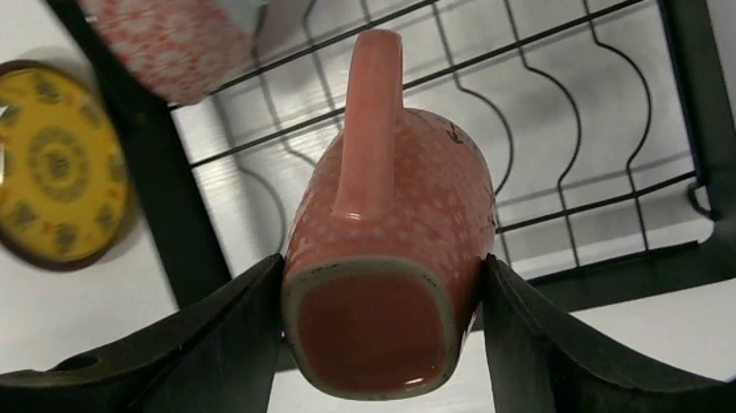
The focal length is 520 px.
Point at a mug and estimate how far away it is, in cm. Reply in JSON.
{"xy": [393, 239], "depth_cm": 11.6}
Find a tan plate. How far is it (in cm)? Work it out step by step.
Position in the image: (49, 182)
Edges: (50, 66), (50, 268)
Size in pixels = 268 - 66 = 202 px
Physical size: about 14.9 cm
Depth = focal length * physical size / size in pixels = 520 * 14.9 / 202 = 38.4 cm
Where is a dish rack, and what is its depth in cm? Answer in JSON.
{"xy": [547, 12], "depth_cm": 27.1}
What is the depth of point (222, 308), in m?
0.104
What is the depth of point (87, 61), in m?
0.262
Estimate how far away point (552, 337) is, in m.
0.089
